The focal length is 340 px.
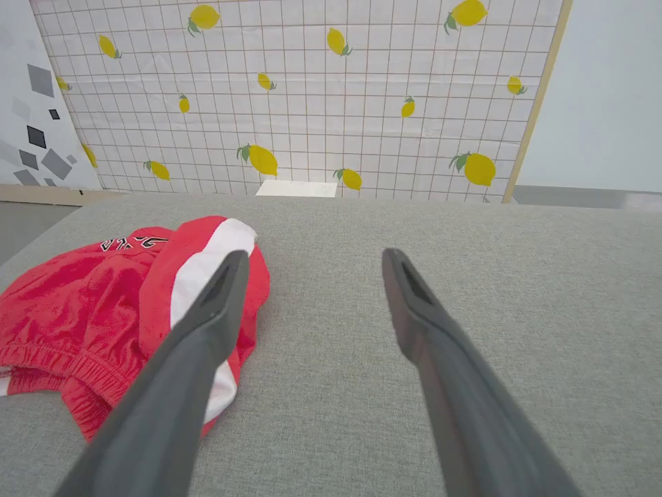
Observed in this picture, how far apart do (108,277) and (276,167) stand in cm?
72.1

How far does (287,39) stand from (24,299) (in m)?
0.70

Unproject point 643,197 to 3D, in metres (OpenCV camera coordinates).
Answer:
(0.839, -0.137, 0.959)

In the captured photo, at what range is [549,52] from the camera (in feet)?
2.27

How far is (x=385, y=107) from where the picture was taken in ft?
2.56

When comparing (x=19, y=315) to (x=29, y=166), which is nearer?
(x=19, y=315)

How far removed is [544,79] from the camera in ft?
2.35

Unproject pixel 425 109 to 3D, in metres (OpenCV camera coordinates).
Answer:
(0.210, -0.312, 0.776)

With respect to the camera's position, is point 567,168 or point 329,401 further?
point 567,168

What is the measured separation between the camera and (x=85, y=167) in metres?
0.94

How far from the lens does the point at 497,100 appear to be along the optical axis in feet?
2.46

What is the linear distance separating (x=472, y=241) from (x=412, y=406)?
0.650 ft

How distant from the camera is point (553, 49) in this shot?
685mm

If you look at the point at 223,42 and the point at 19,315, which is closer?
the point at 19,315

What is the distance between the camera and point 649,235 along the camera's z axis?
37.7cm

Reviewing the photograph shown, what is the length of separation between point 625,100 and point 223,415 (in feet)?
3.49

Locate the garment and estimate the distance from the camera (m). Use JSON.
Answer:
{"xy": [90, 310], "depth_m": 0.207}

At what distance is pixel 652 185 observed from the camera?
935 mm
